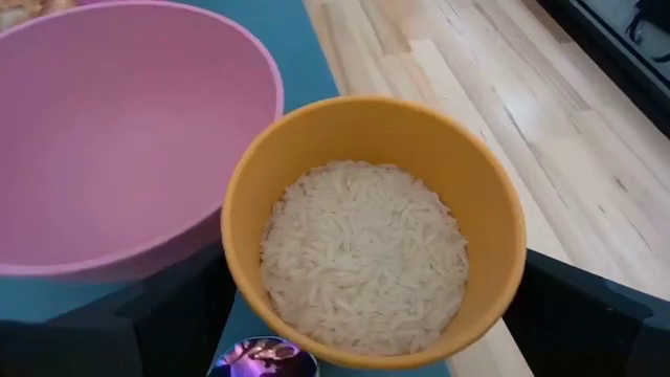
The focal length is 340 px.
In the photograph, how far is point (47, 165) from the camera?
6.95 inches

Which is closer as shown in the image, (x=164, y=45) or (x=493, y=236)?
(x=493, y=236)

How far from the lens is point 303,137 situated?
112 millimetres

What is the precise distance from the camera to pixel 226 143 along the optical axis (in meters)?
0.19

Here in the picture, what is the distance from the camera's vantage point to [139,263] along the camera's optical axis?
0.12m

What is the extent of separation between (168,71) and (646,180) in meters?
0.32

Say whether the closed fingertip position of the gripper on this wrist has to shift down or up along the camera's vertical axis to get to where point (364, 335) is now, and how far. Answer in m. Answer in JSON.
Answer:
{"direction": "down", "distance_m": 0.021}

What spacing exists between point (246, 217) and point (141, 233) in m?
0.10

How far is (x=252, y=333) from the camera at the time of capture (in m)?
0.16

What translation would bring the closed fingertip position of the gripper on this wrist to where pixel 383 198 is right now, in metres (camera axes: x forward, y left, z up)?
(0.004, -0.006, 0.016)

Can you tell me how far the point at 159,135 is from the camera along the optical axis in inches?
8.03

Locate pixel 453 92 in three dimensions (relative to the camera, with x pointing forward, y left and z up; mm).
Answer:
(263, -94, 76)

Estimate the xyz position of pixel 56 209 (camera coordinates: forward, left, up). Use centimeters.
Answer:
(17.0, 14.0, -1.0)

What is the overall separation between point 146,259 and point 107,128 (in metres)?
0.12

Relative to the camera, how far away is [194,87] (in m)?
0.20

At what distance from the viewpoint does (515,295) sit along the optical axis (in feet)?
0.29

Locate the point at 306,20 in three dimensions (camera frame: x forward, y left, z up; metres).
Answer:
(0.297, 0.023, 0.150)

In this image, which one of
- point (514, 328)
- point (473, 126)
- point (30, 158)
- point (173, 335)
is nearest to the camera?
point (173, 335)

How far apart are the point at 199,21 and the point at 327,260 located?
15.1 cm

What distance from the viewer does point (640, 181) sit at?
22.9 centimetres

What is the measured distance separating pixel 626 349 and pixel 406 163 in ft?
0.25

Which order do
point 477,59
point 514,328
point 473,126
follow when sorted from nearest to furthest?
point 514,328 → point 473,126 → point 477,59

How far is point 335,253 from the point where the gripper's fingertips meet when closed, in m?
0.01

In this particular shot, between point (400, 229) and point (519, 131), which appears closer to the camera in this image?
point (400, 229)

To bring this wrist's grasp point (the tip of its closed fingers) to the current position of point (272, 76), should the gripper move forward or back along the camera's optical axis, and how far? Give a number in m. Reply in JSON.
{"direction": "forward", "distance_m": 0.045}

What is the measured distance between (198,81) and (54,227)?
0.10 m

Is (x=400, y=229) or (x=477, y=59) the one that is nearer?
(x=400, y=229)
